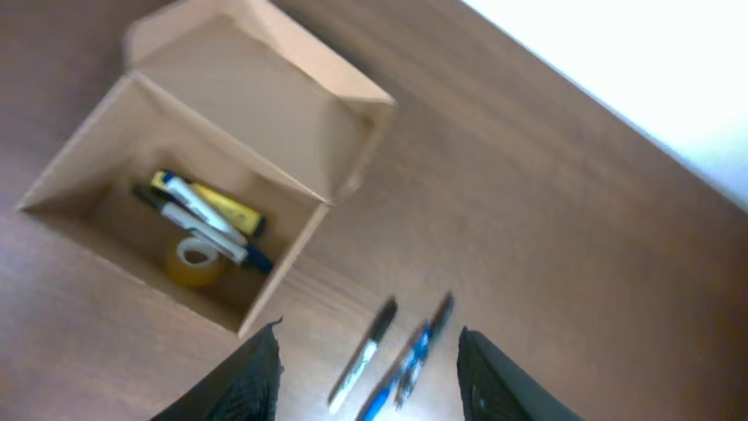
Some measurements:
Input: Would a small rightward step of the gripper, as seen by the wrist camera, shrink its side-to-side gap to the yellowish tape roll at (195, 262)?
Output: no
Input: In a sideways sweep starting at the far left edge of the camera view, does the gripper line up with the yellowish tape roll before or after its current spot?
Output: before
